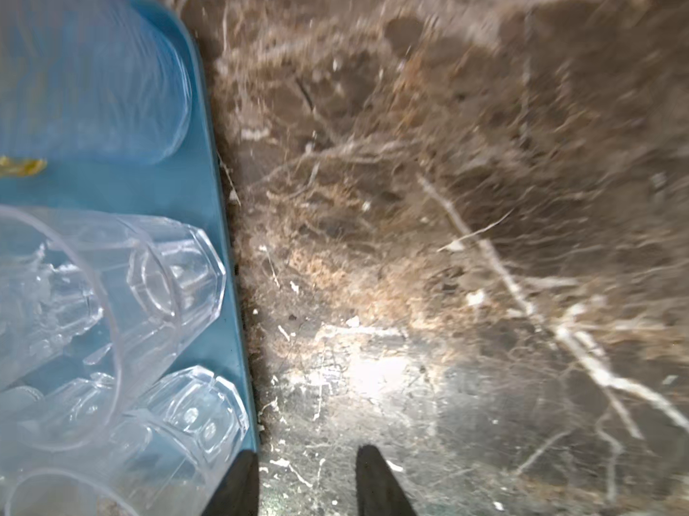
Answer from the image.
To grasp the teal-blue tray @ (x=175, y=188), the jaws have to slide left.
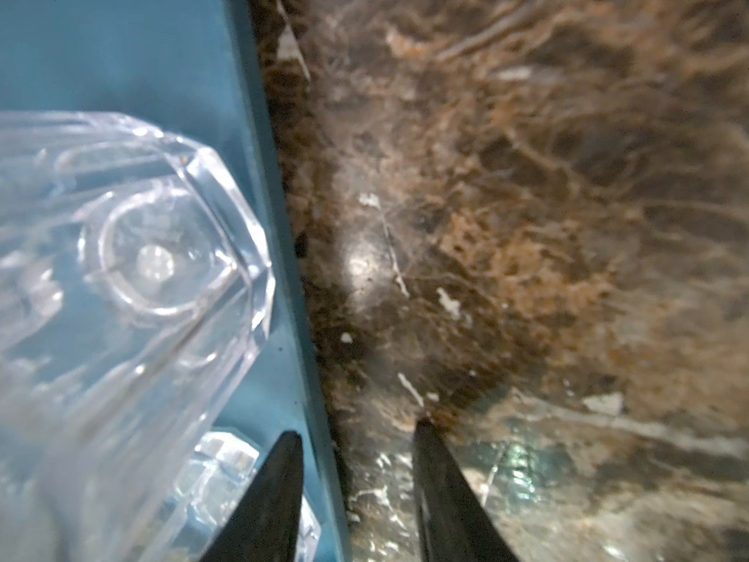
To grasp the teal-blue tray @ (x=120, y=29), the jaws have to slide left.
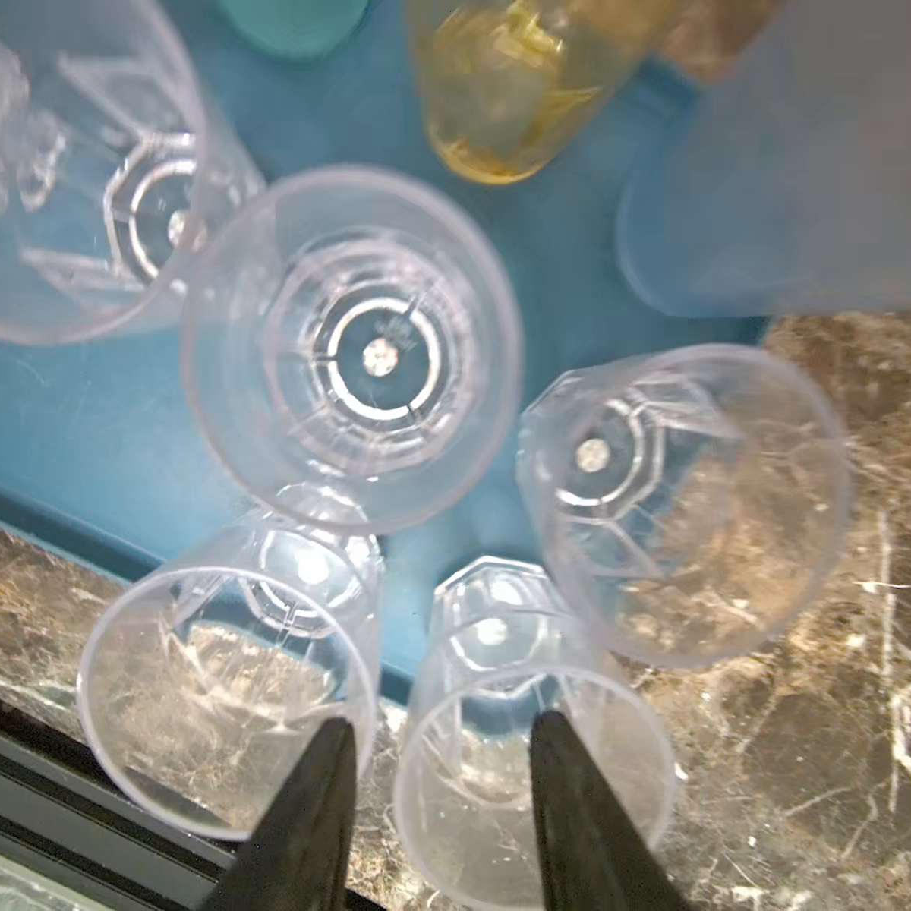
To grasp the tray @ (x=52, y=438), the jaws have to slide left.
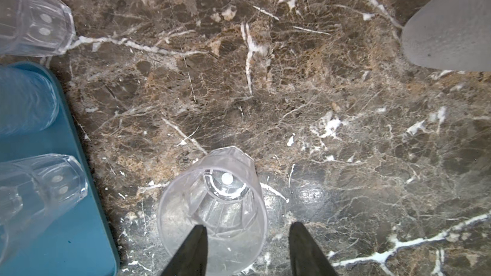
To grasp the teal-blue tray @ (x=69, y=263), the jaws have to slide left.
